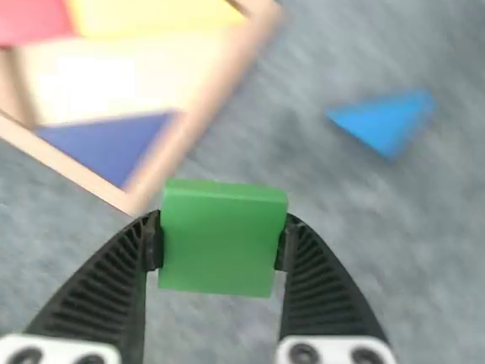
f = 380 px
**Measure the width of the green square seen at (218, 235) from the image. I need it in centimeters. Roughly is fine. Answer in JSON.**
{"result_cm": 4}

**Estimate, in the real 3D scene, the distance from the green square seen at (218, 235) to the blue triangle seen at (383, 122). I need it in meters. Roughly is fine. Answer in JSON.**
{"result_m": 0.11}

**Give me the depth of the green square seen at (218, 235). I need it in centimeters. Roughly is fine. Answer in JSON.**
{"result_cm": 12}

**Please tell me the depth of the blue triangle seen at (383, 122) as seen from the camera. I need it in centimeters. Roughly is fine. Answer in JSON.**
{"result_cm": 18}

